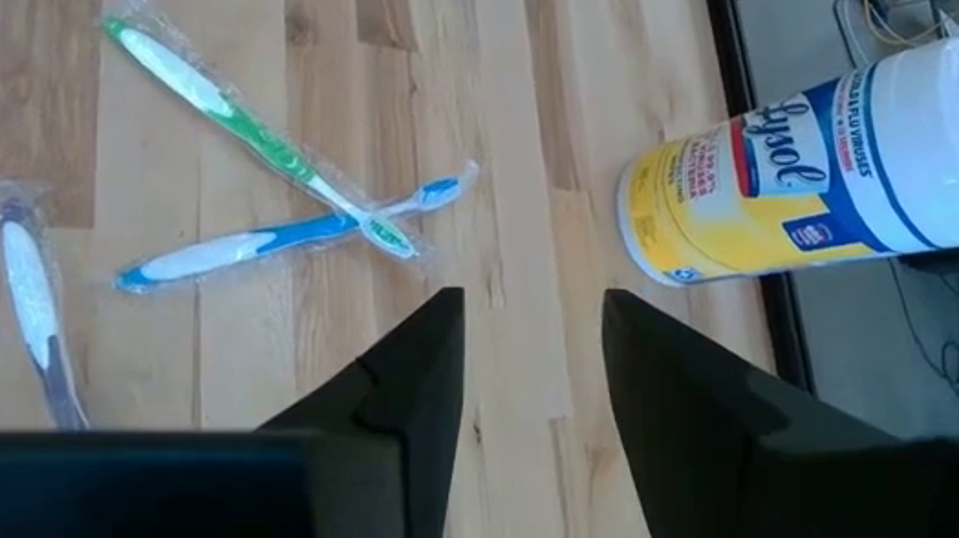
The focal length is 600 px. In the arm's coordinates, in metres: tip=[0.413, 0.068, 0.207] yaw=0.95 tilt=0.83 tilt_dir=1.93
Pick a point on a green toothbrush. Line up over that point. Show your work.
Green toothbrush: at (187, 81)
Spot straight below the gripper: (265, 365)
Error right in the picture ≈ -0.054 m
Error up in the picture ≈ 0.134 m
Picture right, in the arm's axes = (cos(yaw), sin(yaw)) = (cos(0.95), sin(0.95)) = (0.582, 0.813)
Picture up, in the arm's axes = (-sin(yaw), cos(yaw)) = (-0.813, 0.582)
Move = error right * picture right + error up * picture up = -0.054 * (0.582, 0.813) + 0.134 * (-0.813, 0.582) = (-0.140, 0.034) m
Goal = tip + move = (0.413, 0.068) + (-0.140, 0.034) = (0.273, 0.102) m
Length of the move = sqrt((-0.140)^2 + 0.034^2) = 0.144 m
Already lined up (within 0.02 m)? 0.144 >= 0.02, so no
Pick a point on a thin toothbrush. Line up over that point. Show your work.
Thin toothbrush: at (235, 247)
Spot straight below the gripper: (265, 365)
Error right in the picture ≈ -0.021 m
Error up in the picture ≈ 0.055 m
Picture right, in the arm's axes = (cos(yaw), sin(yaw)) = (cos(0.95), sin(0.95)) = (0.582, 0.813)
Picture up, in the arm's axes = (-sin(yaw), cos(yaw)) = (-0.813, 0.582)
Move = error right * picture right + error up * picture up = -0.021 * (0.582, 0.813) + 0.055 * (-0.813, 0.582) = (-0.057, 0.015) m
Goal = tip + move = (0.413, 0.068) + (-0.057, 0.015) = (0.356, 0.083) m
Length of the move = sqrt((-0.057)^2 + 0.015^2) = 0.059 m
Already lined up (within 0.02 m)? 0.059 >= 0.02, so no
